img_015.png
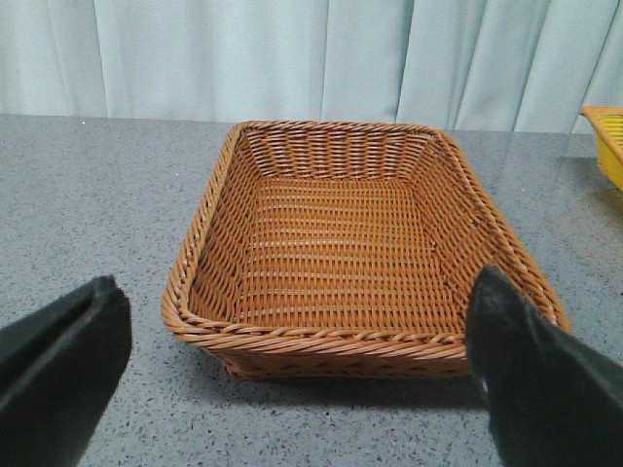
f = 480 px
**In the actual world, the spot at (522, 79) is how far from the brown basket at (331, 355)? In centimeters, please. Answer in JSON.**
{"result_cm": 62.0}

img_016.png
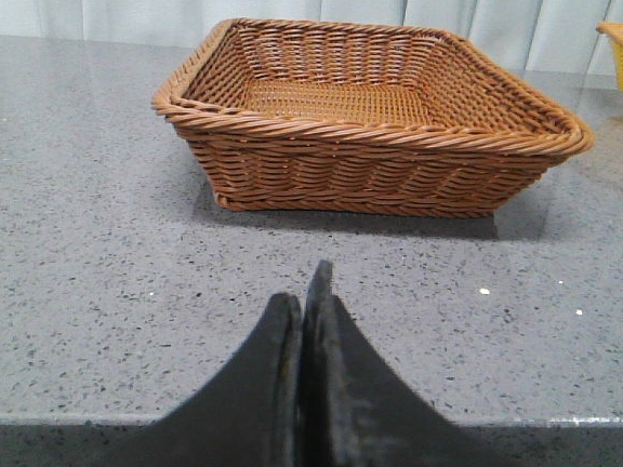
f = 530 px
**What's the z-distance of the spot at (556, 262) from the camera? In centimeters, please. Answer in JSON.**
{"result_cm": 29.2}

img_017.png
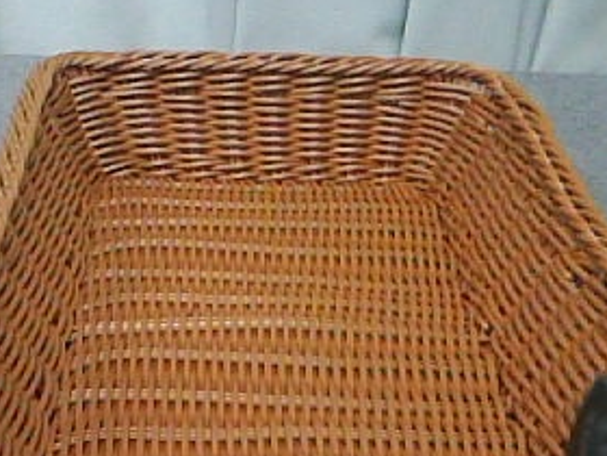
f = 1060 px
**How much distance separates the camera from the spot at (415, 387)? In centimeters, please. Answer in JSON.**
{"result_cm": 41.0}

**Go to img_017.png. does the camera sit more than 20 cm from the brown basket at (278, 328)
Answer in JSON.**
{"result": true}

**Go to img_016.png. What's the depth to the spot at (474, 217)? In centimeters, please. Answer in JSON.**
{"result_cm": 33.1}

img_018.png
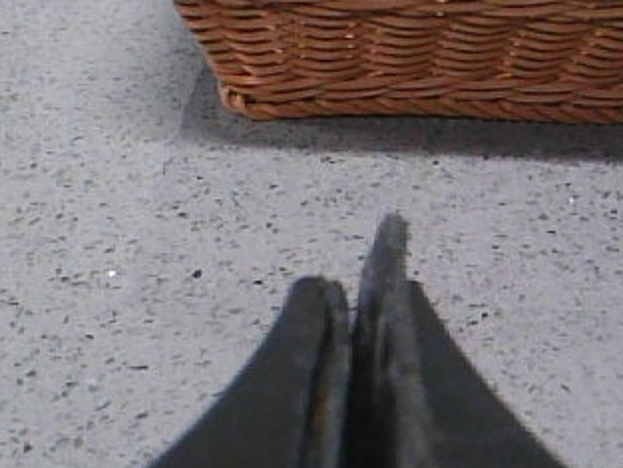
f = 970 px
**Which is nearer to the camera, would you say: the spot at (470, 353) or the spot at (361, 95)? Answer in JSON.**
{"result": "spot at (470, 353)"}

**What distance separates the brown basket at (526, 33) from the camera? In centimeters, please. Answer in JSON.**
{"result_cm": 27.3}

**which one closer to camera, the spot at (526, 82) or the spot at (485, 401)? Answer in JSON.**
{"result": "spot at (485, 401)"}

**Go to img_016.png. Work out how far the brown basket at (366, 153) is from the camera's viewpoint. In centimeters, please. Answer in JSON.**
{"result_cm": 27.1}

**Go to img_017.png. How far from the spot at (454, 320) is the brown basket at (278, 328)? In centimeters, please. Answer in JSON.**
{"result_cm": 7.5}

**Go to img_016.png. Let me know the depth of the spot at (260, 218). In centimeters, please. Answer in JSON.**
{"result_cm": 31.0}

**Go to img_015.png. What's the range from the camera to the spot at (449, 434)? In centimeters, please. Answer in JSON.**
{"result_cm": 28.7}

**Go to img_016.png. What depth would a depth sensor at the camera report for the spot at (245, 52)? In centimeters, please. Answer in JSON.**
{"result_cm": 53.5}

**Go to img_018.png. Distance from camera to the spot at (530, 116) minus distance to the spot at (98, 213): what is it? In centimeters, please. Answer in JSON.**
{"result_cm": 4.2}

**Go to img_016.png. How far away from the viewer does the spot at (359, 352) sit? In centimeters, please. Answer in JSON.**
{"result_cm": 8.4}

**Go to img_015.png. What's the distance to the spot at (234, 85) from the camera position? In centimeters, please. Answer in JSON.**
{"result_cm": 69.8}

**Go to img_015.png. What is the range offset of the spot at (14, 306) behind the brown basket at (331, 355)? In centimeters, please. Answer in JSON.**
{"result_cm": 10.6}

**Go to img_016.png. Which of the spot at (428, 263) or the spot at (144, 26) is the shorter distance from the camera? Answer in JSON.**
{"result": "spot at (428, 263)"}

